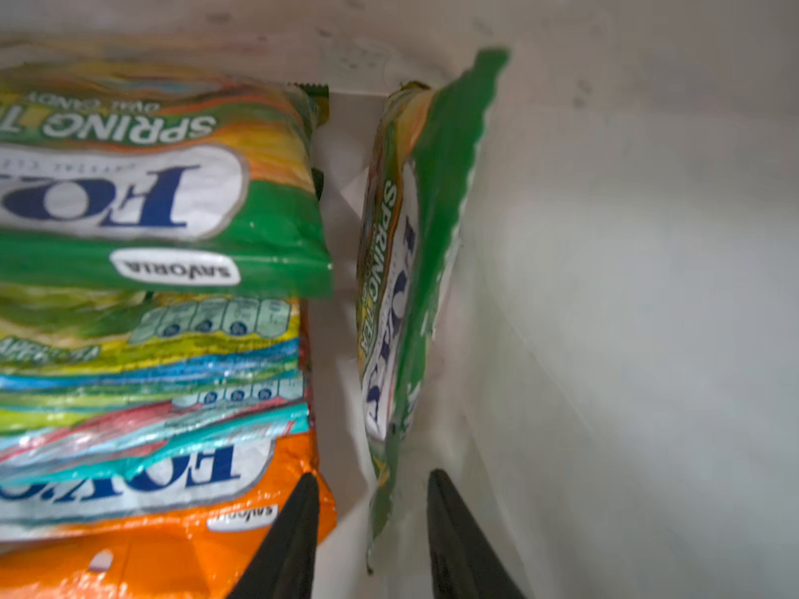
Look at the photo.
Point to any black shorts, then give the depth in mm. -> I don't see any black shorts in this image.
How far are the tips of the gripper jaws from the orange packet seen at 119,565? Use a full sentence. -> Measured at the fingertips, my distance to the orange packet seen at 119,565 is 81 mm.
